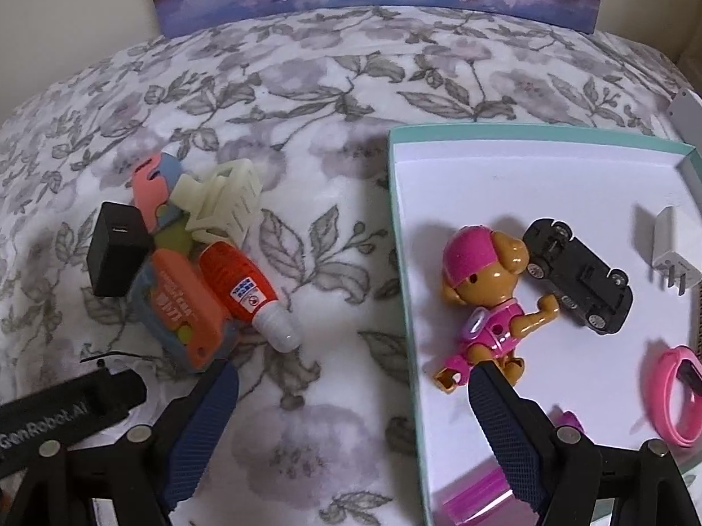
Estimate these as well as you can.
When the black car is spotted after the glue bottle near (235,279) during a straight side-to-side glance across the photo, toward which side, left or right, is the glance moving?
=> Right.
In 'from the camera, the glue bottle near (235,279) is on the ___ of the black car', which option is incorrect, left or right?
=> Right.
